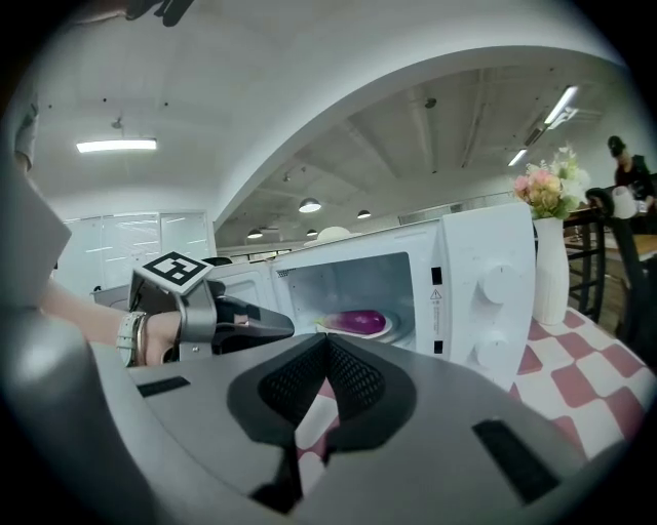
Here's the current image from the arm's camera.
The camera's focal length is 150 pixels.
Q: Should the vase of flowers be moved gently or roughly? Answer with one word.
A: Gently
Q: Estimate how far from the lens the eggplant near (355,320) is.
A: About 0.303 m.
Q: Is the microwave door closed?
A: No, it's open.
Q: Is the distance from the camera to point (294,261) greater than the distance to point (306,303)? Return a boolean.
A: False
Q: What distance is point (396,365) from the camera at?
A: About 0.062 m.
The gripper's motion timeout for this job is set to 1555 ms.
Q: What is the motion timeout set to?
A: 1555 ms
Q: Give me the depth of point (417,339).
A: About 0.186 m.
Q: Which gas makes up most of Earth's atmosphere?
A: Nitrogen
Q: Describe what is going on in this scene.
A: A gripper is in front of an open white microwave with a purple eggplant inside, and a second gripper with a black-and-white marker on top is held by a hand on the left. The microwave sits on a red-and-white checkered surface beside a white vase of flowers. Behind it is a bright room with ceiling lights and an arch.
